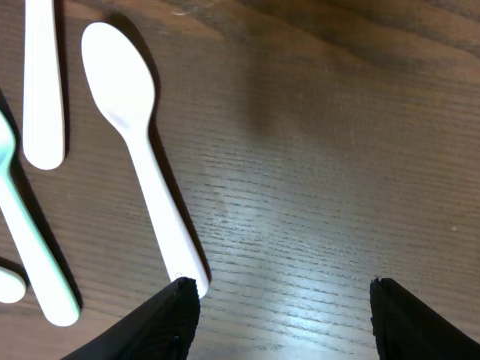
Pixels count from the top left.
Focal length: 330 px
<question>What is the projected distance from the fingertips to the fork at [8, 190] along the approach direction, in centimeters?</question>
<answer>~9.0 centimeters</answer>
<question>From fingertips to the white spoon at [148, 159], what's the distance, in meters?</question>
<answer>~0.119 meters</answer>
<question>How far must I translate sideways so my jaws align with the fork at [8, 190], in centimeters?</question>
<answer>15.4 centimeters left</answer>
